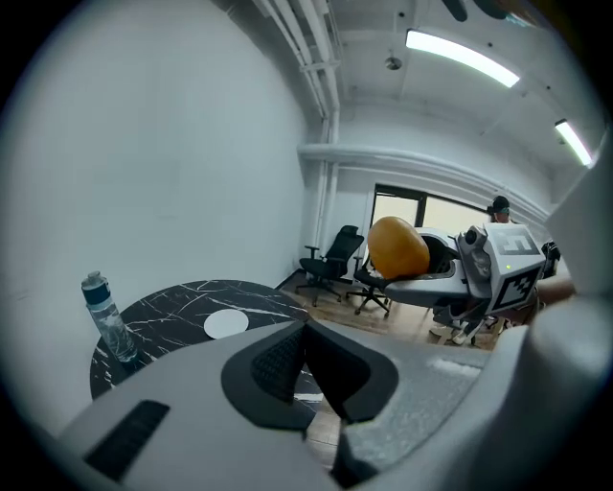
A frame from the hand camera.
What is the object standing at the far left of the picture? It is a clear bottle with a dark blue band near its top.
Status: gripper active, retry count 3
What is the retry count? 3 retries
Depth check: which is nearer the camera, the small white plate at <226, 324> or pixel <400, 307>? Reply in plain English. It's the small white plate at <226, 324>.
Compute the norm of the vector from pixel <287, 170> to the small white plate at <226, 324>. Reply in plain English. About 1.76 metres, straight-line.
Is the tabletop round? Yes, the tabletop is round.
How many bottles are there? Just one.
